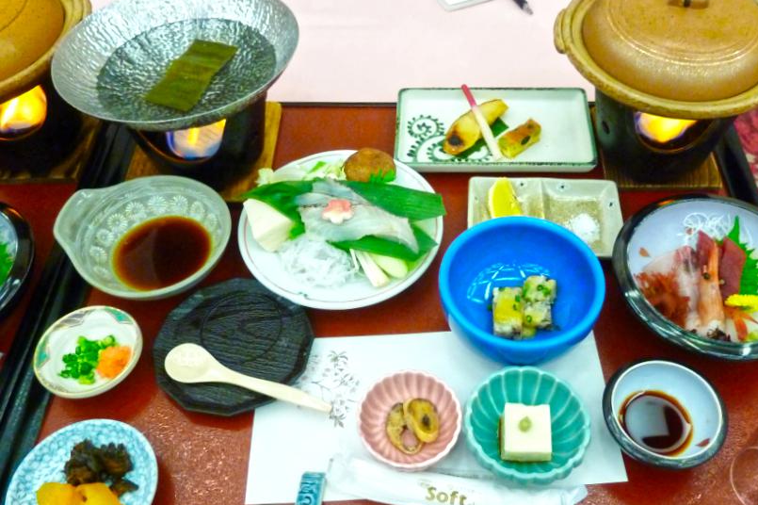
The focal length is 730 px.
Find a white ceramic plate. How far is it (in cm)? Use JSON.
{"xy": [351, 288], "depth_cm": 60.6}
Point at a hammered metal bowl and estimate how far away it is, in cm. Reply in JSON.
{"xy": [161, 39], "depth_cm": 67.8}
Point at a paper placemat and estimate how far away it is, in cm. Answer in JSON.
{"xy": [378, 360], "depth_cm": 59.3}
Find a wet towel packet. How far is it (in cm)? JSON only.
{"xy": [457, 496], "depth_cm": 51.9}
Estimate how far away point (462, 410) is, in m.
0.553
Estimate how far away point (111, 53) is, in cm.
65.8
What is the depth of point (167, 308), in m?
0.624
